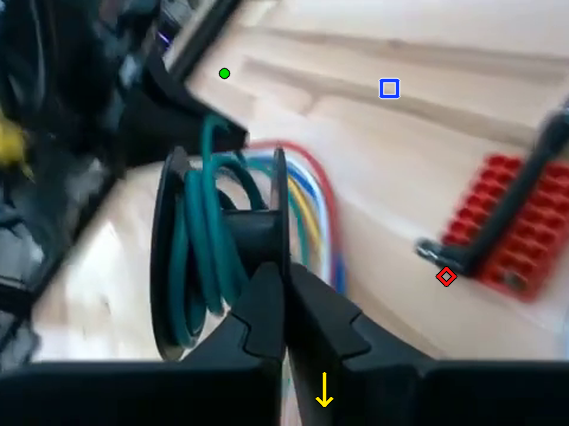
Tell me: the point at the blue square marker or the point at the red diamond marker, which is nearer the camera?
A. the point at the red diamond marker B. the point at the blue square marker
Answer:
A
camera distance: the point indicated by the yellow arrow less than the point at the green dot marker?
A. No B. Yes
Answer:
B
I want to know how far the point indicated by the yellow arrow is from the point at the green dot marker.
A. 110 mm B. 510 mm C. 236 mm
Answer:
B
